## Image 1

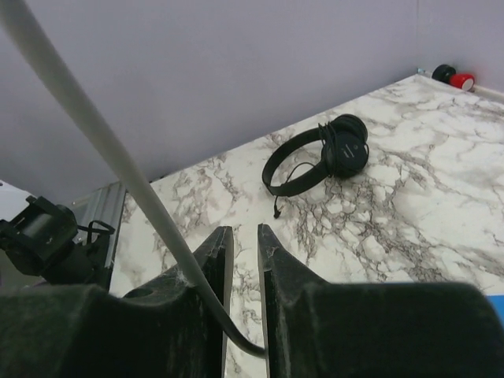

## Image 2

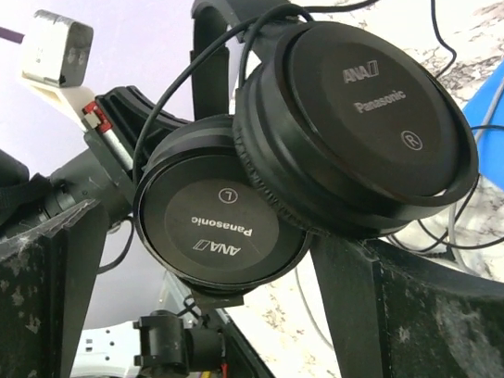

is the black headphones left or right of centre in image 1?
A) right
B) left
A
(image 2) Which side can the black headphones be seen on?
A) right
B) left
A
